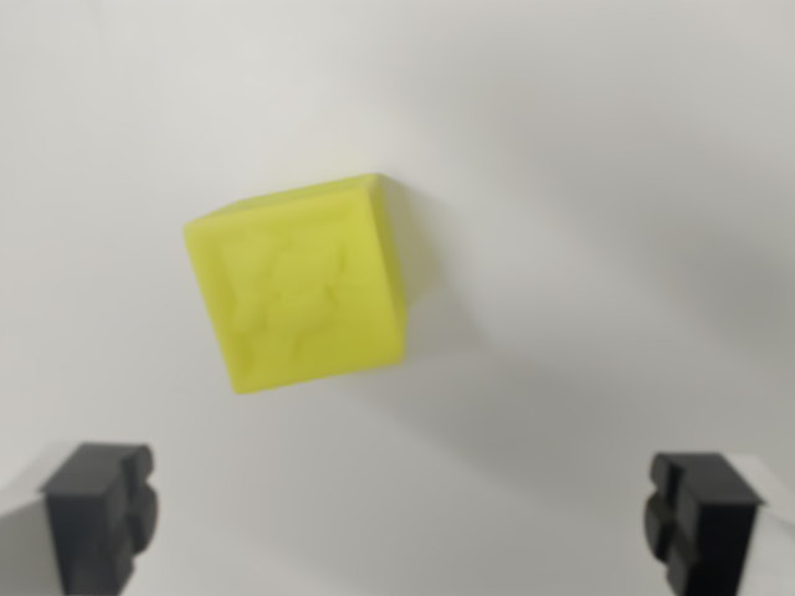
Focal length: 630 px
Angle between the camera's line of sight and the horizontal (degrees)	74
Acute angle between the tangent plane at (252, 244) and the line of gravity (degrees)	88
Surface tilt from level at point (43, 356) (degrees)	0
